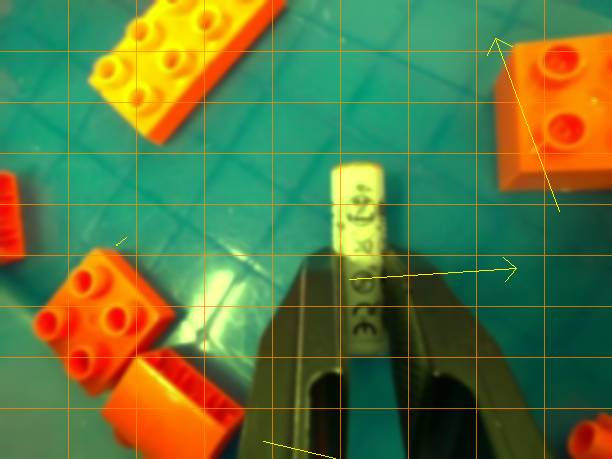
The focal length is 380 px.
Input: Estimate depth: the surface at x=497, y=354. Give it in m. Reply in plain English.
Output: The depth of the surface at x=497, y=354 is 0.062 metres.
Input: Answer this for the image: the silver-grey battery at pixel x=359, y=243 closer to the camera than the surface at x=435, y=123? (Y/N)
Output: Y
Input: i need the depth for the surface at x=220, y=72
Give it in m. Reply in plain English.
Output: The camera is separated from the surface at x=220, y=72 by 0.127 metres.
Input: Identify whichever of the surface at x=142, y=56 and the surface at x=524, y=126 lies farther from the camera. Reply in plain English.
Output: When the surface at x=142, y=56 and the surface at x=524, y=126 are compared by camera distance, the farther is the surface at x=142, y=56.
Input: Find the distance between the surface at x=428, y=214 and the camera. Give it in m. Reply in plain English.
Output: The distance between the lens and the surface at x=428, y=214 is 0.108 metres.
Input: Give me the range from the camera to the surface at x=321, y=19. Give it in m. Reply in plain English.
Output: By my estimate, the surface at x=321, y=19 is 0.127 metres from the camera.
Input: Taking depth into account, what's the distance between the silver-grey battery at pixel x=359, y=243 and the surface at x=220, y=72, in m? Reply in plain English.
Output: distance from the silver-grey battery at pixel x=359, y=243 to the surface at x=220, y=72 is roughly 0.078 metres
